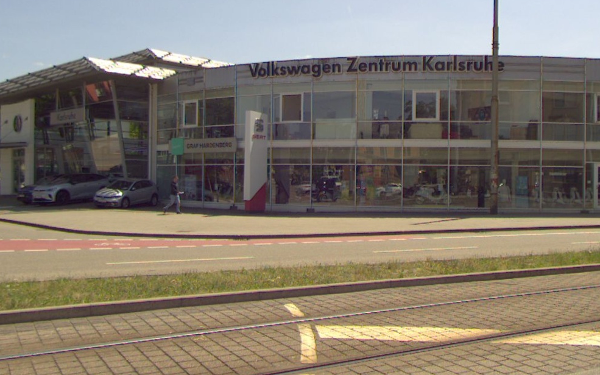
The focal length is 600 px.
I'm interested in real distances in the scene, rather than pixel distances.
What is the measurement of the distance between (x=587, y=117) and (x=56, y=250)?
96.1 ft

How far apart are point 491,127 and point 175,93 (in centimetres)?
1726

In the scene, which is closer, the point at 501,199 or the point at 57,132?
the point at 501,199

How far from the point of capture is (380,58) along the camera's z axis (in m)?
28.4

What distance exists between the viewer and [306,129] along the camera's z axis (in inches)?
1158

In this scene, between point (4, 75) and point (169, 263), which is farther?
point (4, 75)

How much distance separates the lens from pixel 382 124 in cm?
2990

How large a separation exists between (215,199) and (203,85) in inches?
246

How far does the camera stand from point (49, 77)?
35724mm

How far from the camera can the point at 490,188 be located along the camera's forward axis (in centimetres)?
2703

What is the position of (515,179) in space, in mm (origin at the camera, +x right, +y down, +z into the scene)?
(10529, -389, 29232)

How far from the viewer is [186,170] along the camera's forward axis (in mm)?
33944

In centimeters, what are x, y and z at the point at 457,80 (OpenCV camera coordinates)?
(778, -511, 2952)

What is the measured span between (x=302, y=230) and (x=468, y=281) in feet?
34.6

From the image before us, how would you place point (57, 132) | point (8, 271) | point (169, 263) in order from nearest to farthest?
1. point (8, 271)
2. point (169, 263)
3. point (57, 132)

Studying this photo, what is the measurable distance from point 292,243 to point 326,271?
6138mm

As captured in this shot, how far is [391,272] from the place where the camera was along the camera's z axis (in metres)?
8.48

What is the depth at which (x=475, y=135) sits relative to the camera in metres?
28.2

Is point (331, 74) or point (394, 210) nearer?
point (394, 210)

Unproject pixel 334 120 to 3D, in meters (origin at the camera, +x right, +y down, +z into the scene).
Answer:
(1.65, -3.14, 29.26)

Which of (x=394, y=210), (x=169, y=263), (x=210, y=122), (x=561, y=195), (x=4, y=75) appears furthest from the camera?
(x=4, y=75)

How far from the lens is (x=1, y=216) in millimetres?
24472

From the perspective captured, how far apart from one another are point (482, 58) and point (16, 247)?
2221 cm
